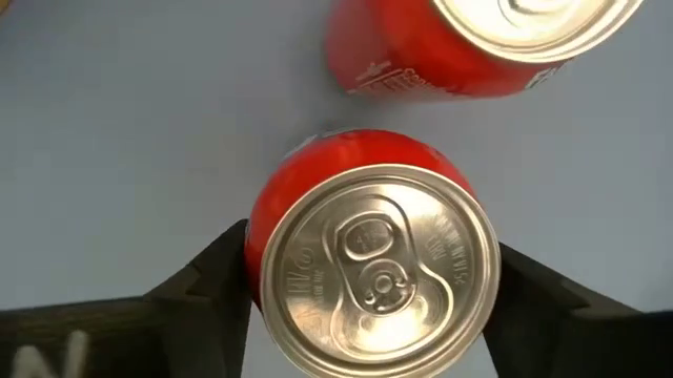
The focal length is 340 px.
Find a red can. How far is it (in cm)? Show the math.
Location: (373, 257)
Endpoints: (245, 254), (498, 254)
Size in the image = 498 - 245 = 253 px
Actual size ≈ 5.8 cm
Depth = focal length · actual size / size in the image = 340 · 5.8 / 253 = 7.8 cm
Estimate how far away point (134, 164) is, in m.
0.160
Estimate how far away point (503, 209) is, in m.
0.192
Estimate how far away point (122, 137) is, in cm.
15.7
